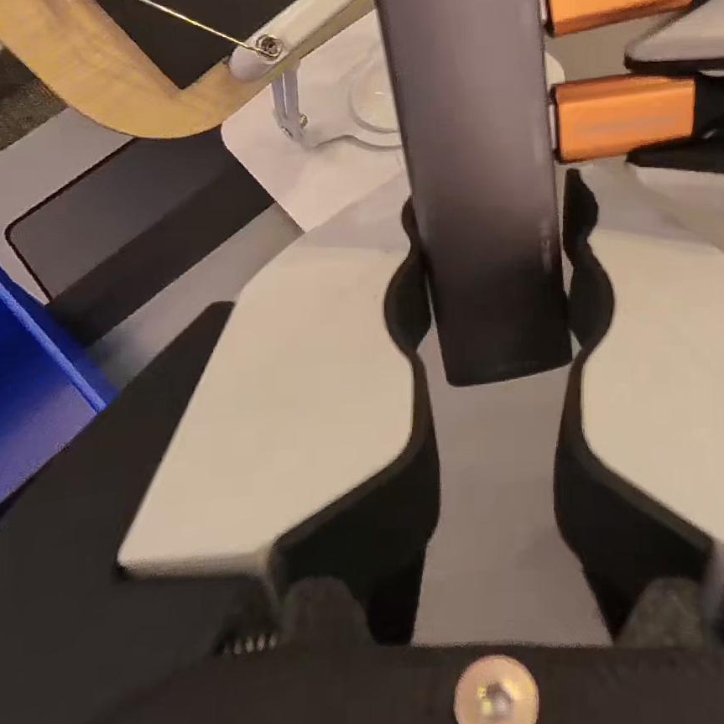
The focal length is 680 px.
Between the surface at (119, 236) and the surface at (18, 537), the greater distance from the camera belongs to the surface at (119, 236).
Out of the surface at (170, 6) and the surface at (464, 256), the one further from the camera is the surface at (170, 6).
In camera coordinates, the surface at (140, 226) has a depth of 50.4 centimetres.
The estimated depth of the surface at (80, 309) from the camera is 49.5 centimetres.
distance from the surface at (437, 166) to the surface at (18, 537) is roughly 6.2 centimetres
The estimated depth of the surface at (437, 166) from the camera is 9.2 centimetres.
